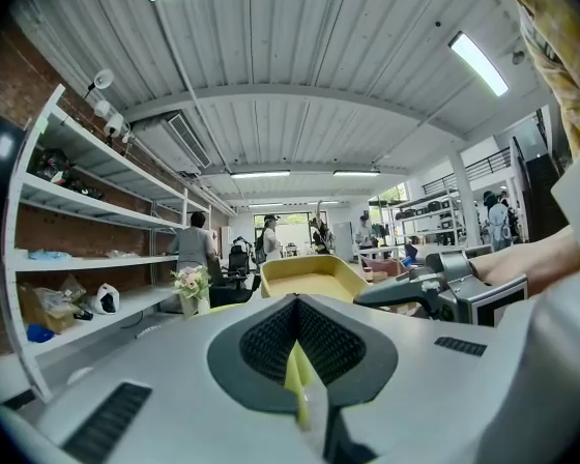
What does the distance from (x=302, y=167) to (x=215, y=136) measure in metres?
2.06

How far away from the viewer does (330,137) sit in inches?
104.85

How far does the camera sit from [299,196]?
5.50 metres

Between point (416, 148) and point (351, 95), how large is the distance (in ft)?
8.49

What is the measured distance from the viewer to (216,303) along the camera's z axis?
76.66 inches

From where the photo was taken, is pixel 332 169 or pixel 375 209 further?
pixel 375 209

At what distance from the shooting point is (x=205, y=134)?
223.1 cm

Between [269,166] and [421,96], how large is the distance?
10.664 feet

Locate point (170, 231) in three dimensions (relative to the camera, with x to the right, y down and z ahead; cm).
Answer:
(-220.2, 1.8, 252.1)

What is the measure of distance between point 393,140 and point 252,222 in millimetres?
5302

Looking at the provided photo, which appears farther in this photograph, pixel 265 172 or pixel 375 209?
pixel 375 209

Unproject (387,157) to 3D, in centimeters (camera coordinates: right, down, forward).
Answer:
(251.1, -188.4, 336.3)

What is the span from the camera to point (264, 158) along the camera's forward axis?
3.31m

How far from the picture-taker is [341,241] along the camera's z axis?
6426 mm

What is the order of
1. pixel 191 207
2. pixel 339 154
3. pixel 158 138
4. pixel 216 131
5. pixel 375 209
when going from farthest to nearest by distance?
1. pixel 375 209
2. pixel 339 154
3. pixel 191 207
4. pixel 216 131
5. pixel 158 138

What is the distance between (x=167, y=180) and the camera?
2574mm

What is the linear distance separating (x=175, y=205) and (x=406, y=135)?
15.531 feet

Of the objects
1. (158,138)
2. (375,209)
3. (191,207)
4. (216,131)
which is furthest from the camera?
(375,209)

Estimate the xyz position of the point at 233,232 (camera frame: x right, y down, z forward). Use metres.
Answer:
(-2.211, 0.034, 5.993)

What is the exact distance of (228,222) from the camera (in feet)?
19.88

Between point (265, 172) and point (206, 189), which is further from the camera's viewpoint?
point (206, 189)

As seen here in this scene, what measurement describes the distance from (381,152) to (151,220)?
449.3 cm

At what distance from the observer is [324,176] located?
14.698 feet
